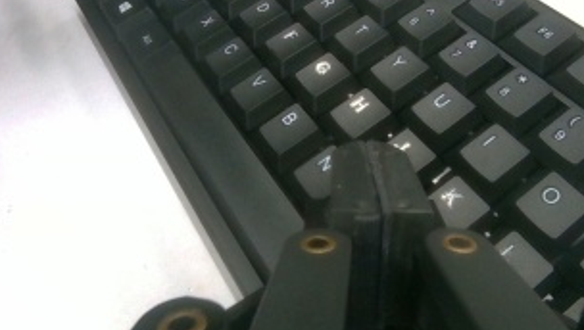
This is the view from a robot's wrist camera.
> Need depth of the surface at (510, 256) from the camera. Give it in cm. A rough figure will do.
Its depth is about 9 cm.
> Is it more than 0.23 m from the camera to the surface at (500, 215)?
no
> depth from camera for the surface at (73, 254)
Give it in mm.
138 mm or so.
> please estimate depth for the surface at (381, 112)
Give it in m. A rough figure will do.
0.12 m, roughly.
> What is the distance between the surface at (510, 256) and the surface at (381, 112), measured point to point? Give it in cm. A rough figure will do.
Looks like 5 cm.
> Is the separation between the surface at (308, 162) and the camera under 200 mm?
yes
